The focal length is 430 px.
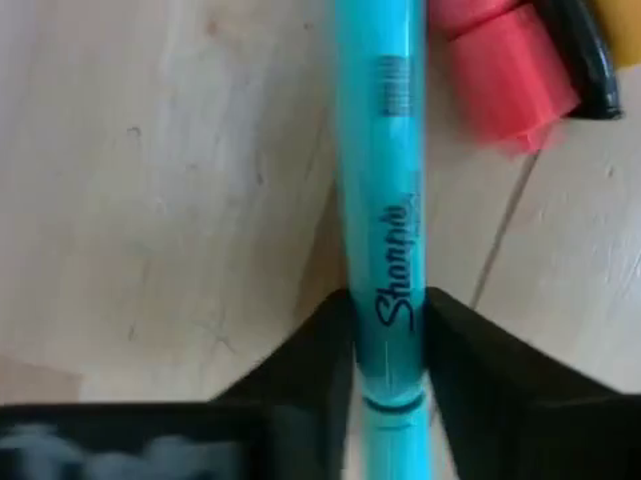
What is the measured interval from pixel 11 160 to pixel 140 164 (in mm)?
25

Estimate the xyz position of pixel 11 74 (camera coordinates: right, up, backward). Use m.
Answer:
(-0.060, 0.033, -0.089)

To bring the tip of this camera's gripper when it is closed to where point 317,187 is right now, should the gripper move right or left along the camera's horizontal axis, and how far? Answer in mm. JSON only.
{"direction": "left", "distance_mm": 20}

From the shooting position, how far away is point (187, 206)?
96mm

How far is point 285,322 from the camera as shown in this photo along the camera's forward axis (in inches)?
4.07

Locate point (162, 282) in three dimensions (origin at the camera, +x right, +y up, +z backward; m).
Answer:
(-0.035, -0.009, -0.100)

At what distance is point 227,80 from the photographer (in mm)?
91

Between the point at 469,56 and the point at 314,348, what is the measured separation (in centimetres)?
6.4

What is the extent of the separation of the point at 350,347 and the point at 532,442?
0.130 feet

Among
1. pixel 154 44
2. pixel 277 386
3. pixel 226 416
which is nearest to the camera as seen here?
pixel 226 416

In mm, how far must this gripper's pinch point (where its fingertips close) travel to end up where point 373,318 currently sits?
22

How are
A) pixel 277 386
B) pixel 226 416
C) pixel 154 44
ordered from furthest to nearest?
pixel 154 44 → pixel 277 386 → pixel 226 416

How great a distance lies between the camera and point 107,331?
0.10 metres

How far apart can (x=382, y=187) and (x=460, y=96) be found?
32 millimetres

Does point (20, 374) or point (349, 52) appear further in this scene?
point (20, 374)

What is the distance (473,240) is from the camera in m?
0.10

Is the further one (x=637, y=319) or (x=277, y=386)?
(x=637, y=319)

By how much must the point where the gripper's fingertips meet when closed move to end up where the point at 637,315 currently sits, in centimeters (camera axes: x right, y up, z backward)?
(6.5, -0.2, -0.1)

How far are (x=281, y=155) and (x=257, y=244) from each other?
21 mm

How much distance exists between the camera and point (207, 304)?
0.10 metres

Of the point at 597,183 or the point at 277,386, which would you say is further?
the point at 597,183

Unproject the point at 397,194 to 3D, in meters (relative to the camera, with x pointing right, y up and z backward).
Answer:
(0.015, 0.009, -0.081)

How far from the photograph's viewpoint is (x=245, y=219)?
0.321 ft

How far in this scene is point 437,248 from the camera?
10.2 cm

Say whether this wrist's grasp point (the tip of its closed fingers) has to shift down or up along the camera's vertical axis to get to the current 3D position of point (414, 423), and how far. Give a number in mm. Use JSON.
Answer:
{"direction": "down", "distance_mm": 22}

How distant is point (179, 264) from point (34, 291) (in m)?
0.03

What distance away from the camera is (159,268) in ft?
0.33
